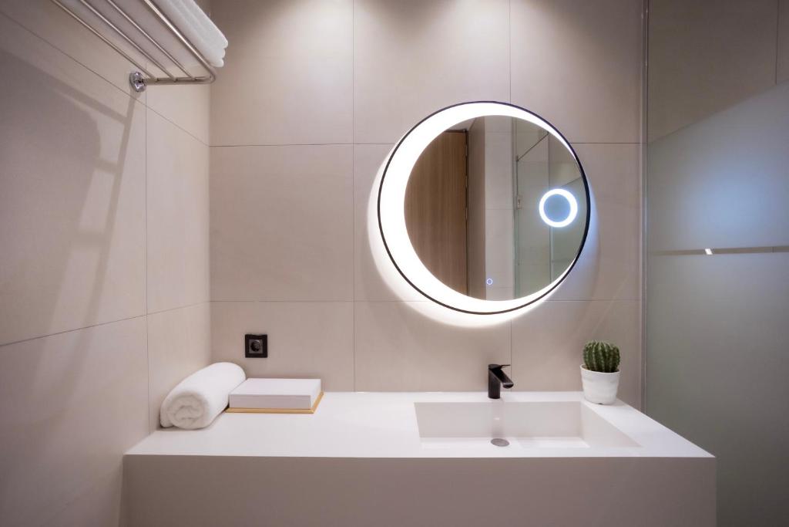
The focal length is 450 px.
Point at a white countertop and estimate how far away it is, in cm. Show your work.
Position in the image: (398, 431)
Edge pixels: (130, 451), (710, 455)
Size in the image = √((710 − 130)² + (455 − 451)²) = 580 px
True size ≈ 162.5 cm
Depth = focal length × true size ÷ size in the image = 450 × 162.5 ÷ 580 = 126.1 cm
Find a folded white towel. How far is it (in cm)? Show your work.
Position in the image: (200, 396)
Edge pixels: (162, 425), (240, 366)
Size in the image = √((240 − 162)² + (425 − 366)²) = 98 px
True size ≈ 28.1 cm
Depth = focal length × true size ÷ size in the image = 450 × 28.1 ÷ 98 = 129.0 cm
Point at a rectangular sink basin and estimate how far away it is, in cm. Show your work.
Position in the image: (516, 425)
Edge pixels: (417, 420), (637, 444)
Size in the image = √((637 − 417)² + (444 − 420)²) = 221 px
True size ≈ 73.7 cm
Depth = focal length × true size ÷ size in the image = 450 × 73.7 ÷ 221 = 150.1 cm
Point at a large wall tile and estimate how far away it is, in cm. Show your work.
Position in the image: (176, 217)
Edge pixels: (170, 123), (178, 305)
Size in the image = √((178 − 170)² + (305 − 123)²) = 182 px
True size ≈ 55.3 cm
Depth = focal length × true size ÷ size in the image = 450 × 55.3 ÷ 182 = 136.7 cm
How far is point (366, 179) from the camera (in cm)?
154.6
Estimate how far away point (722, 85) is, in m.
1.179
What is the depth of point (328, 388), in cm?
156.3
